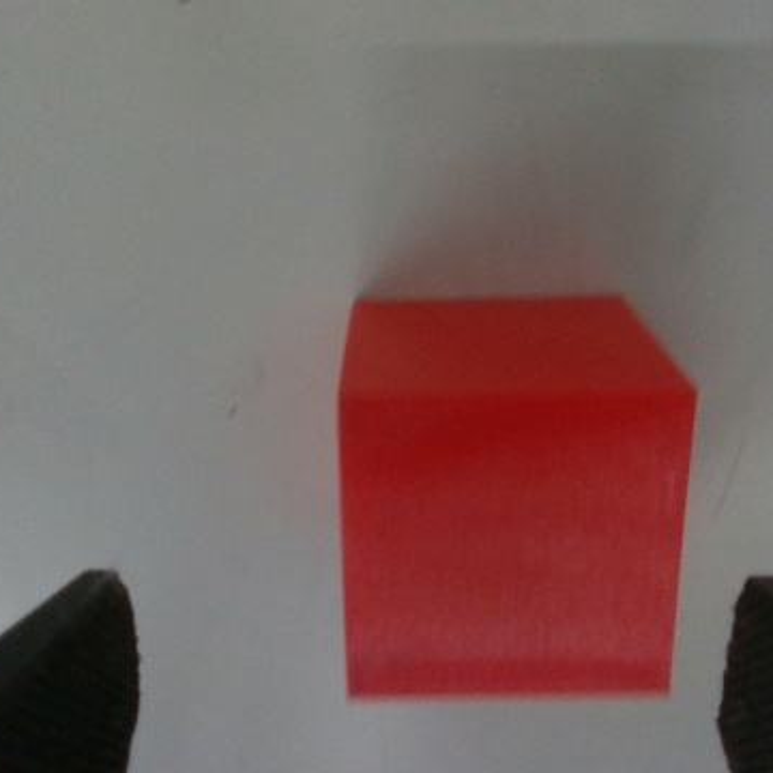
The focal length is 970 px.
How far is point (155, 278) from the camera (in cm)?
17.6
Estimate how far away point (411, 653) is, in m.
0.137
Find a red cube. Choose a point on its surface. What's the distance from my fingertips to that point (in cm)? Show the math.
Where the fingertips would meet: at (426, 652), depth ≈ 11.9 cm
Red cube: at (516, 494), depth ≈ 12.9 cm
Forward = object depth - fingertip depth = 12.9 - 11.9 = 1.0 cm
Right of the fingertips ≈ 1.3 cm
Down from the fingertips ≈ -1.8 cm
Total distance = sqrt(forward^2 + right^2 + down^2) = sqrt(1.0^2 + 1.3^2 + (-1.8)^2) = 2.4 cm
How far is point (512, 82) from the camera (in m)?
0.164
